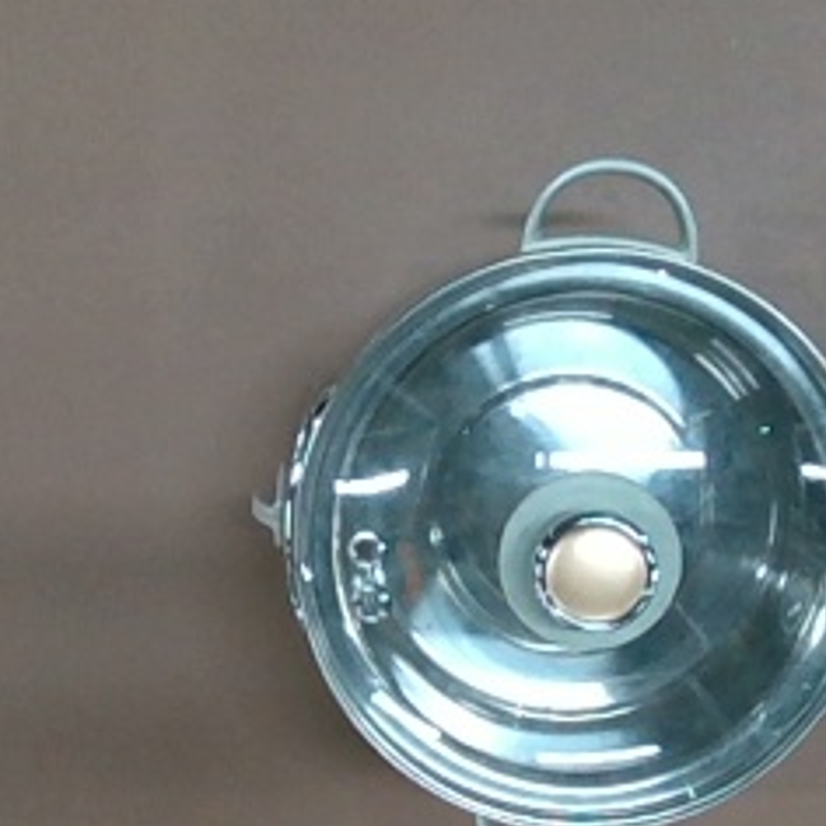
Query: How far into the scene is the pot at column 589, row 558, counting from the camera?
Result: 50.7 centimetres.
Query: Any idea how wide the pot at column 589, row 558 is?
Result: 24.3 centimetres.
